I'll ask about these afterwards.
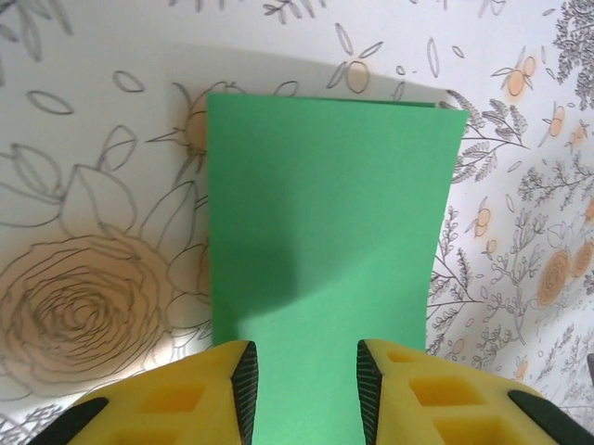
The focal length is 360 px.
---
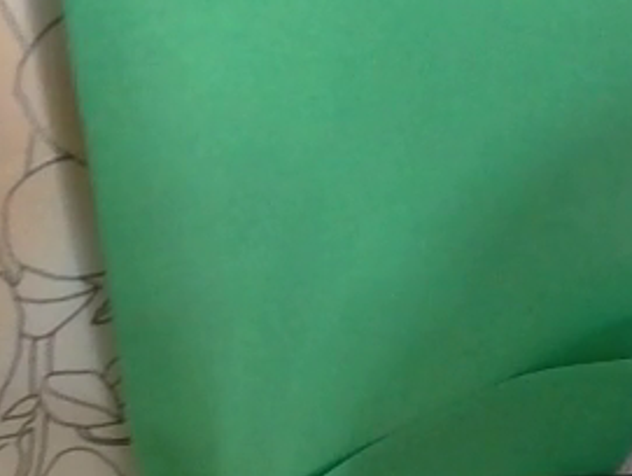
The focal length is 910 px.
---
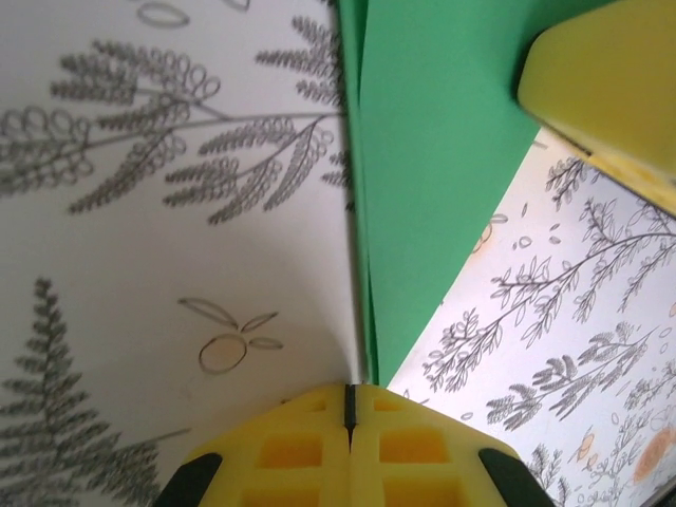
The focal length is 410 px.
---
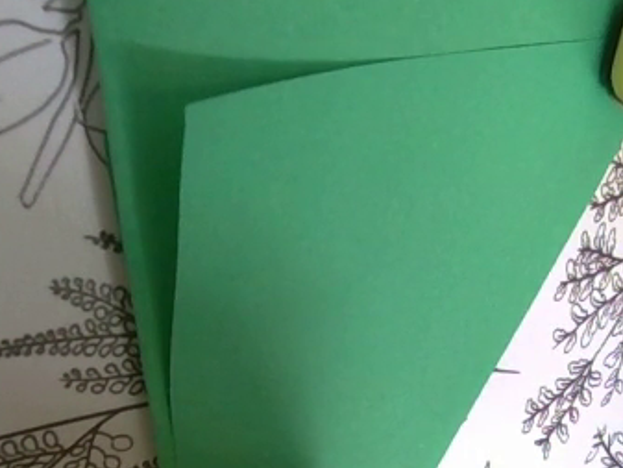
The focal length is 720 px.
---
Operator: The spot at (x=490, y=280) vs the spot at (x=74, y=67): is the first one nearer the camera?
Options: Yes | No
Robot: No
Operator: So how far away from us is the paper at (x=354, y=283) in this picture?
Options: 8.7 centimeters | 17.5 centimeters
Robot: 8.7 centimeters
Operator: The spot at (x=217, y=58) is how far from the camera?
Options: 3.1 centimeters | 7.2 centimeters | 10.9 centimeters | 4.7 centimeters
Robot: 7.2 centimeters
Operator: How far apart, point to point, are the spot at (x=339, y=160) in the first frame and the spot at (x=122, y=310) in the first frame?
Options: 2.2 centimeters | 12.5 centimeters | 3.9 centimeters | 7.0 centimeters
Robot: 7.0 centimeters
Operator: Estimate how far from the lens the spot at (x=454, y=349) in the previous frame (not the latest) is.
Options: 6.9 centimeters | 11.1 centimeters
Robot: 11.1 centimeters
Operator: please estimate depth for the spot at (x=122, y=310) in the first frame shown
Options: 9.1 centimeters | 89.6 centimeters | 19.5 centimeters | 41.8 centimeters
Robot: 9.1 centimeters
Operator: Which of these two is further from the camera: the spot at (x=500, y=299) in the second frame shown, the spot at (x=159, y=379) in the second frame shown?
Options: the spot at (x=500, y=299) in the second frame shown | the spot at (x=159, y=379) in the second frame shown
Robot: the spot at (x=500, y=299) in the second frame shown
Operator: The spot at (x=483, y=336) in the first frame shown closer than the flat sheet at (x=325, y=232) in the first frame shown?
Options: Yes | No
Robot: No
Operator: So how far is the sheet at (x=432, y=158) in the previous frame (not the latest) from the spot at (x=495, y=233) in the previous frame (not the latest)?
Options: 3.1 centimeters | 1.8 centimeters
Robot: 3.1 centimeters
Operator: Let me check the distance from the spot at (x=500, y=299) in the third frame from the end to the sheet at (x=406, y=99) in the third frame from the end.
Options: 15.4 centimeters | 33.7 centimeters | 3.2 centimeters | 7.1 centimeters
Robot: 3.2 centimeters
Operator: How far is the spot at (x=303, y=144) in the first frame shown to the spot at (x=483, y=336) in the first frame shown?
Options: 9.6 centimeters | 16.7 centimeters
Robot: 16.7 centimeters
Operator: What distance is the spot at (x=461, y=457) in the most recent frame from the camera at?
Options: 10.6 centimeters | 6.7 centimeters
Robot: 10.6 centimeters
